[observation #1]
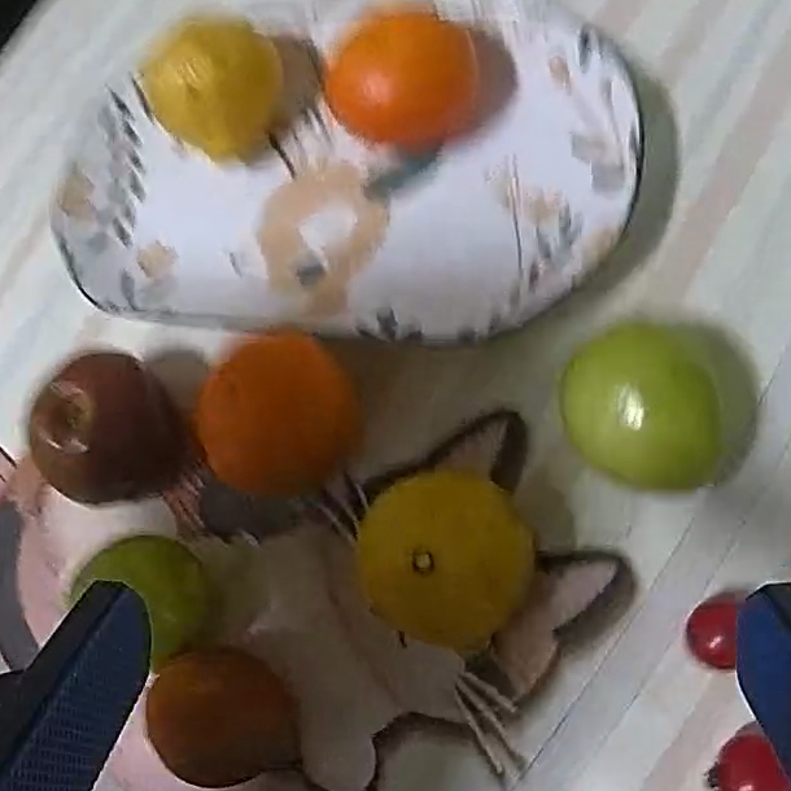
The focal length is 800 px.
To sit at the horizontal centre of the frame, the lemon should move right.
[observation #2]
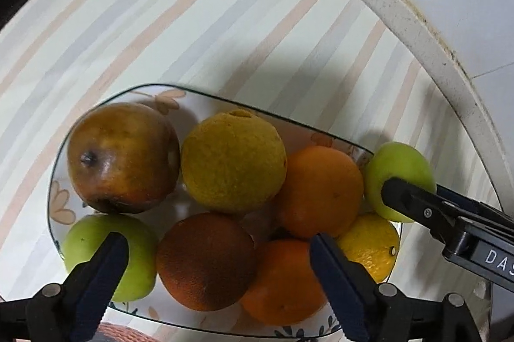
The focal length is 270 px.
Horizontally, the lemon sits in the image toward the right.
